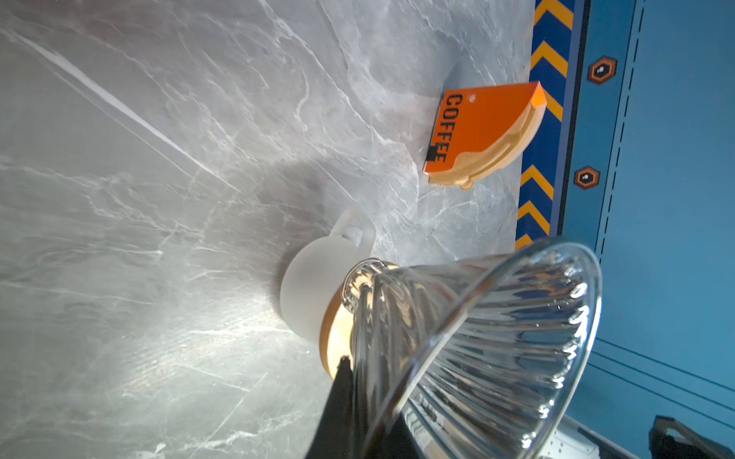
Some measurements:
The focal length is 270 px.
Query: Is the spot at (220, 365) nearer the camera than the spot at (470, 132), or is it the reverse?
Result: the spot at (220, 365)
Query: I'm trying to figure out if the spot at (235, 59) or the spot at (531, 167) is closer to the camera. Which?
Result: the spot at (235, 59)
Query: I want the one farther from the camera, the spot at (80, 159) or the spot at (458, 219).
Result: the spot at (458, 219)
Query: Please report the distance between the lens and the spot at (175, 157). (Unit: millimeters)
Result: approximately 188 mm
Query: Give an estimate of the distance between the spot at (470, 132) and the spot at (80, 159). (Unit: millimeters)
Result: approximately 362 mm
